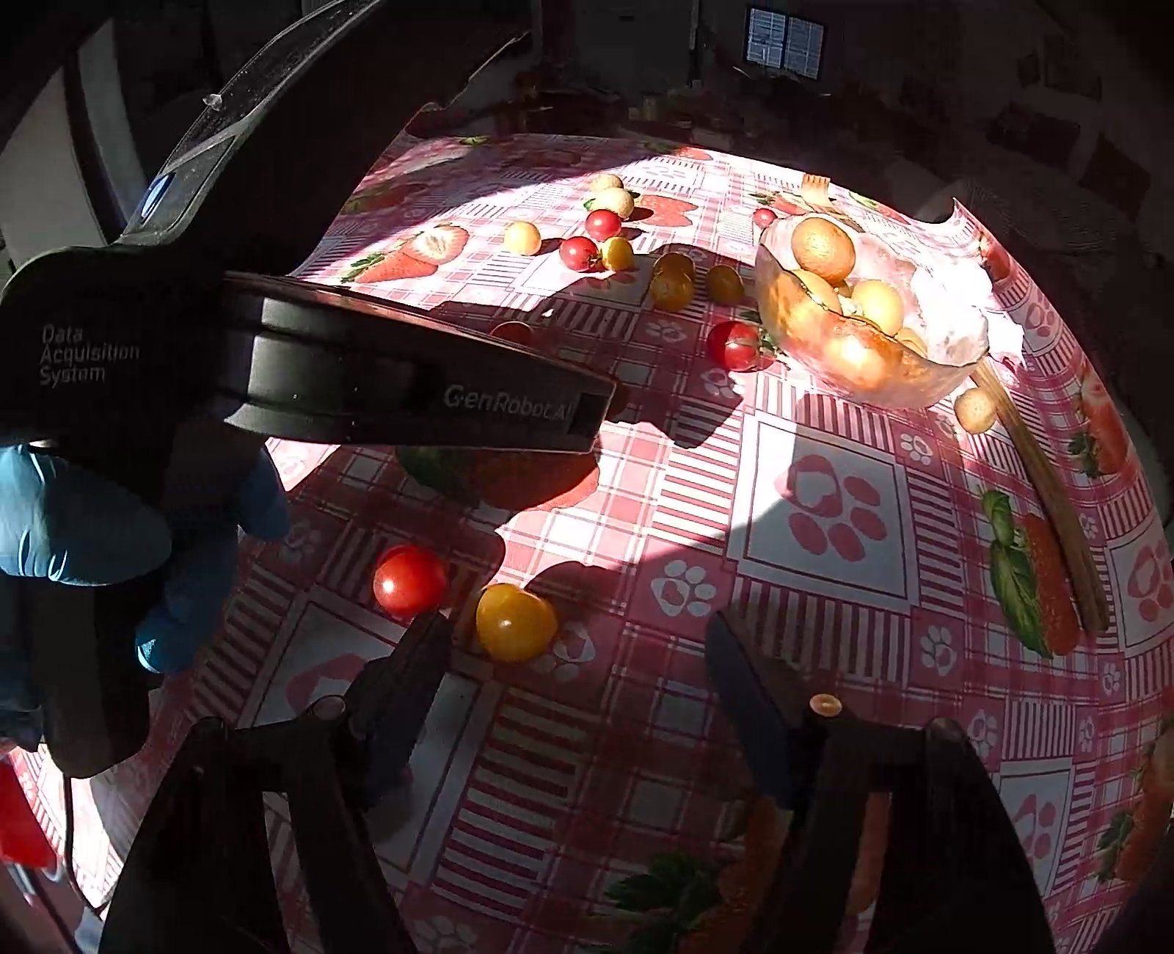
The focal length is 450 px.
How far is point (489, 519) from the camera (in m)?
0.145
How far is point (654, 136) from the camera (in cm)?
123.7
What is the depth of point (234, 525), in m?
0.088
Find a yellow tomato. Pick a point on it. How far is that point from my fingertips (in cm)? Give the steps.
Where the fingertips would meet: pixel (579, 626), depth ≈ 12.9 cm
Yellow tomato: pixel (516, 621), depth ≈ 10.9 cm
Ahead = object depth - fingertip depth = 10.9 - 12.9 = -2.0 cm
Right of the fingertips ≈ -1.6 cm
Down from the fingertips ≈ -0.7 cm
Distance = √(ahead² + right² + down²) = √((-2.0)² + (-1.6)² + (-0.7)²) = 2.7 cm
